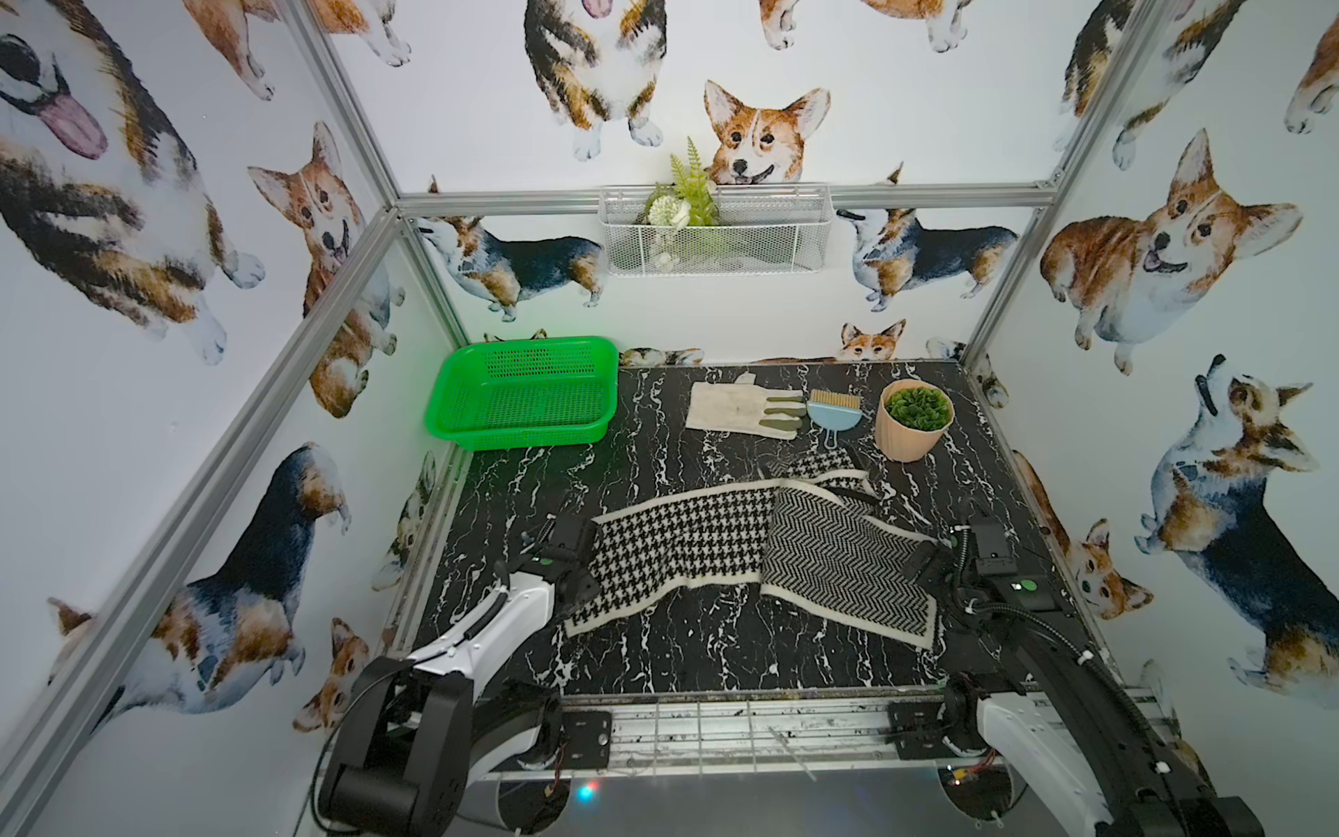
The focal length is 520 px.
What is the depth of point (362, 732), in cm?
41.6
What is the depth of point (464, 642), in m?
0.485
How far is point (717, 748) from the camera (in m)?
0.748
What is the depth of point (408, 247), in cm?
98.2
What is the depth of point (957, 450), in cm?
108.8
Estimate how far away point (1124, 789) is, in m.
0.433
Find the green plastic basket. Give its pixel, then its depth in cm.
(484, 394), 118.5 cm
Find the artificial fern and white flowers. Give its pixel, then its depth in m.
(685, 205), 0.832 m
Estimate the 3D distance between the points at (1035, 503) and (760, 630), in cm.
63.7
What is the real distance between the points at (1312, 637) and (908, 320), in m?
0.803
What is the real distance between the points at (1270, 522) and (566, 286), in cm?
115.1
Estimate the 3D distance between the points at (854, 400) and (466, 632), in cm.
91.4
